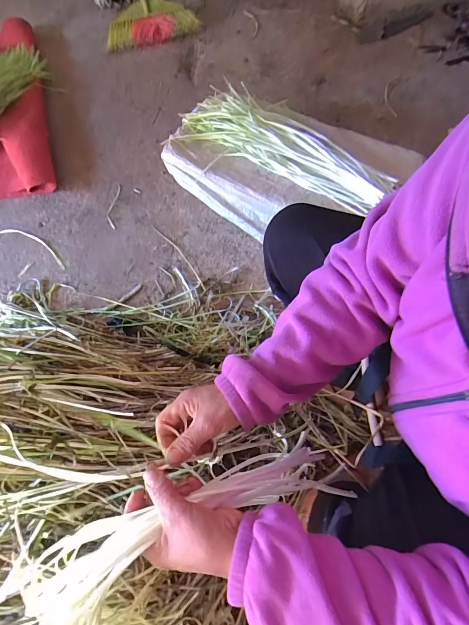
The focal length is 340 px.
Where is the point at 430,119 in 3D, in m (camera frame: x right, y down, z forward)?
(0.647, -0.637, 1.119)

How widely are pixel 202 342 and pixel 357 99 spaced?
98.0cm

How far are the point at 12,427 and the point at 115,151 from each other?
3.359 feet

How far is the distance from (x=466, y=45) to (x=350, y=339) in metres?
1.472

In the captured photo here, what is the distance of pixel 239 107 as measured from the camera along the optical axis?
3.096ft

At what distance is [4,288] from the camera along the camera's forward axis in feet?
3.168

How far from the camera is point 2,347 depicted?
0.538m

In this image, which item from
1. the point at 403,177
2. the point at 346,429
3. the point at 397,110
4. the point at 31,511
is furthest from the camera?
the point at 397,110

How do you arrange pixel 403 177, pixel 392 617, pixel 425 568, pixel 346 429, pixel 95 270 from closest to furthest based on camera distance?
1. pixel 392 617
2. pixel 425 568
3. pixel 346 429
4. pixel 403 177
5. pixel 95 270

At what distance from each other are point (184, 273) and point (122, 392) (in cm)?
47.2

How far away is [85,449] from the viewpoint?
474 mm

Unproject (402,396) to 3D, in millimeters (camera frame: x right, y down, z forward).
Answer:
(169, 84, 340)

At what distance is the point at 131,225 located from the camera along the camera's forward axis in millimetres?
1030

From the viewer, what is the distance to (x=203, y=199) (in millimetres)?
1004

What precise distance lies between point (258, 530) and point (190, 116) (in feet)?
3.428

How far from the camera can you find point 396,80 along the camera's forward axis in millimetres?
1150

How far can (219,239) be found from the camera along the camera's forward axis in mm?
983

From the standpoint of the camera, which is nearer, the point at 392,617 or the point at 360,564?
the point at 392,617

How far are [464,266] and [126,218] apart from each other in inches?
39.30

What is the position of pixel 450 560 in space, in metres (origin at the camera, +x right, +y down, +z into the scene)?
(0.172, 0.198, 0.270)

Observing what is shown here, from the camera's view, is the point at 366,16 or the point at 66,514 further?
the point at 366,16

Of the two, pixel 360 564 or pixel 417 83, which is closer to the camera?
pixel 360 564

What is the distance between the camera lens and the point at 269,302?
881 millimetres
